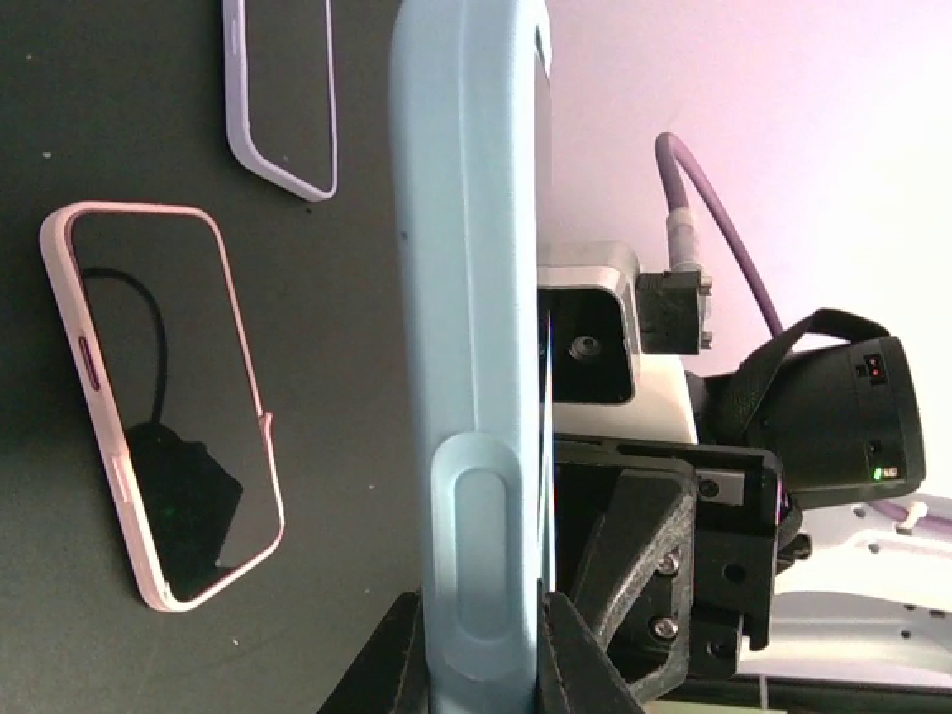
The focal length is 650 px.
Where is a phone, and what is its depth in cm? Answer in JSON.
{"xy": [138, 271], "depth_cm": 23.6}
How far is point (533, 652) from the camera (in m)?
0.071
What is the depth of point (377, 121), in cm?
43.4
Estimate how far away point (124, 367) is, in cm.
22.8
